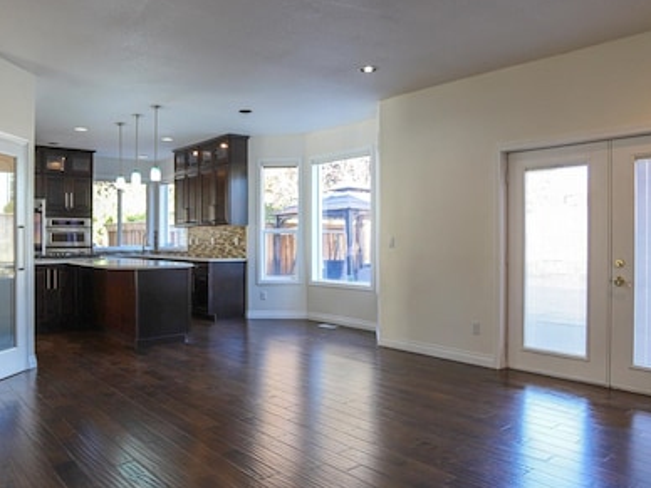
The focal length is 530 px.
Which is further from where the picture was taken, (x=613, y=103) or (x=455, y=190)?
(x=455, y=190)

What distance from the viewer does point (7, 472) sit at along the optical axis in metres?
2.73

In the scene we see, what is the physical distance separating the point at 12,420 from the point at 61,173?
20.9ft

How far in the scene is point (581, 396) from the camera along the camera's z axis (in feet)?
13.7

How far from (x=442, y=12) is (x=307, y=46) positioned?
3.70 ft

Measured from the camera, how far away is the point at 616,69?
4.26 meters

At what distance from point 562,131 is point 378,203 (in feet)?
8.27

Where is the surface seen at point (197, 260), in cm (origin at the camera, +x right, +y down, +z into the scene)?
(-203, 26, 825)

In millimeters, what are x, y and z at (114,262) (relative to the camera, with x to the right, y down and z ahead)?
(-2832, 246, 7009)

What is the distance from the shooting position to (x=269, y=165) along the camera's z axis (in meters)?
8.21

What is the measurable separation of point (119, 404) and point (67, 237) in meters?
6.02

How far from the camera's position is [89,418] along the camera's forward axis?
356cm

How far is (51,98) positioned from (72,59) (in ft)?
5.06

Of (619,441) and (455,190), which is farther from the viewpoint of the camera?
(455,190)

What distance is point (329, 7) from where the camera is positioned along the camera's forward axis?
356 cm

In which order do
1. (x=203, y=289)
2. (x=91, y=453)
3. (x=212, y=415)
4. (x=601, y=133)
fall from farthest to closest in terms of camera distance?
(x=203, y=289) → (x=601, y=133) → (x=212, y=415) → (x=91, y=453)

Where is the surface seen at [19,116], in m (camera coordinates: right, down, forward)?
(-2.79, -1.16, 4.73)

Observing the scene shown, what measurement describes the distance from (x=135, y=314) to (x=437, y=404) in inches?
140

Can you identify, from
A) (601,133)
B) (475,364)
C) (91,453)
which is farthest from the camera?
(475,364)

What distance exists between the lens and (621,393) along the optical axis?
4271 millimetres

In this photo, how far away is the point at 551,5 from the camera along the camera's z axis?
357 centimetres

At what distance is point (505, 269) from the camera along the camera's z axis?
5.07 m

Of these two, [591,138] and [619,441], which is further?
[591,138]
